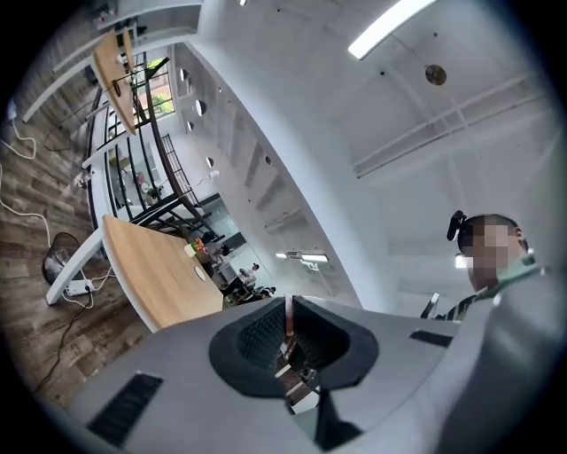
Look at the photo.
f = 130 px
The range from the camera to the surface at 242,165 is 6.19 metres.
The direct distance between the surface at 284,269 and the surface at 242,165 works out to 6.08 metres.
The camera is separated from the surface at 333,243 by 1.61 metres.
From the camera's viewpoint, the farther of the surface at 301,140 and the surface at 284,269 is the surface at 284,269.
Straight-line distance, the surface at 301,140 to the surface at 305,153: 0.24 metres.
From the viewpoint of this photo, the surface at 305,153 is 1.68 metres away.
